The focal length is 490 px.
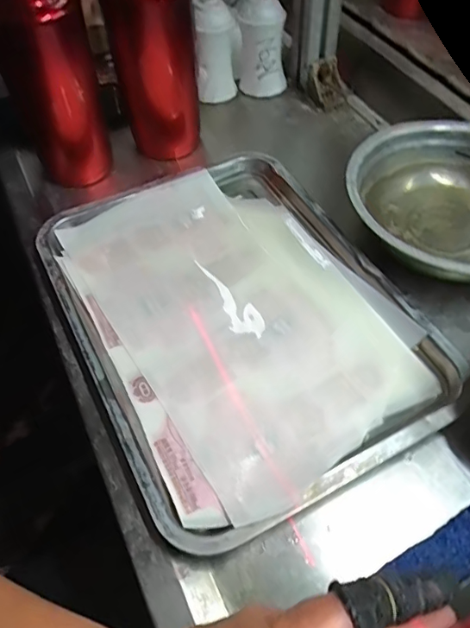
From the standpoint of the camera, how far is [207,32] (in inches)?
23.20

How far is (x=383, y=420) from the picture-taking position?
362mm

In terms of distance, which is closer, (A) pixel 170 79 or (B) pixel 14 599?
(B) pixel 14 599

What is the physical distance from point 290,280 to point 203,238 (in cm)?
9.4

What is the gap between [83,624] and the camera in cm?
21.7

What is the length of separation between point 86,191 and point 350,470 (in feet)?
1.341

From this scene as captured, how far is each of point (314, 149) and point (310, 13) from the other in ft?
0.486

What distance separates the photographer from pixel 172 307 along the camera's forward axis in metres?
0.422

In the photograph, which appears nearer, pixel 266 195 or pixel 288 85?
pixel 266 195

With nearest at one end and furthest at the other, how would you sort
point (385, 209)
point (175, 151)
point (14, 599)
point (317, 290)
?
point (14, 599) < point (317, 290) < point (385, 209) < point (175, 151)

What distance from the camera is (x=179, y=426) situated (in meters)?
0.360

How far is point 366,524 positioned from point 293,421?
0.284 ft

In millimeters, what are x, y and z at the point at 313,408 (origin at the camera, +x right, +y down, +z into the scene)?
(60, 72, 370)

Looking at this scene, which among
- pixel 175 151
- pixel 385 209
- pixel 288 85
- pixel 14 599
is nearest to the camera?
pixel 14 599

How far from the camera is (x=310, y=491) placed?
0.315 meters

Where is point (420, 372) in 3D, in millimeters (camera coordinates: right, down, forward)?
(146, 46, 381)

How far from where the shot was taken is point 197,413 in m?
0.367

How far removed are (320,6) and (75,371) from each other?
49.3 cm

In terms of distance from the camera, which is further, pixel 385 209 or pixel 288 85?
pixel 288 85

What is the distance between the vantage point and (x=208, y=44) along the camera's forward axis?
60.1 centimetres

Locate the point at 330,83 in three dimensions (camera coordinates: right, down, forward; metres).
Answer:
(0.121, -0.290, 0.631)

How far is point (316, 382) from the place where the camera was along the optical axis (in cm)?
38.4

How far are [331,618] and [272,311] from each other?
0.854 ft
